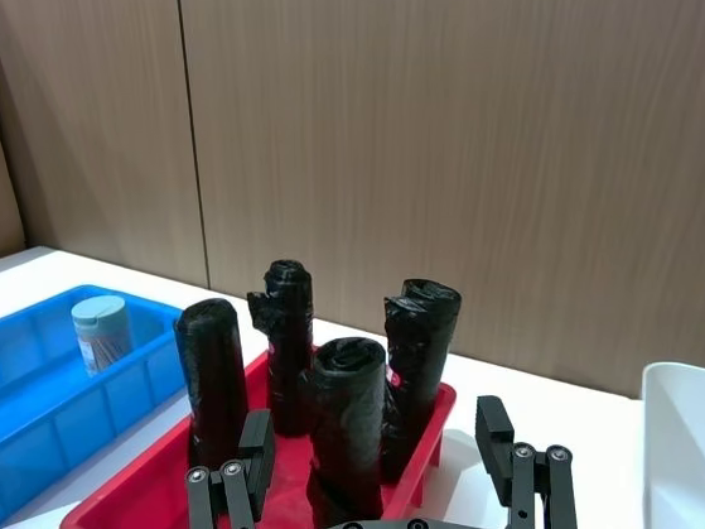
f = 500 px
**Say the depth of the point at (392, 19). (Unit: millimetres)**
Around 495 mm.

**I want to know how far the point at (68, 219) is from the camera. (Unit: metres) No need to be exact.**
Around 0.83 m.

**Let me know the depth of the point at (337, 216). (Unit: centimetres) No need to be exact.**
Around 60 cm.

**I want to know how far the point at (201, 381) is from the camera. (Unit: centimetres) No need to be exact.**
Around 33 cm.

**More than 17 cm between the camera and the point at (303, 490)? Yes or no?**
Yes.

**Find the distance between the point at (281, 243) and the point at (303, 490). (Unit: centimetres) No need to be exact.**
Around 33 cm.

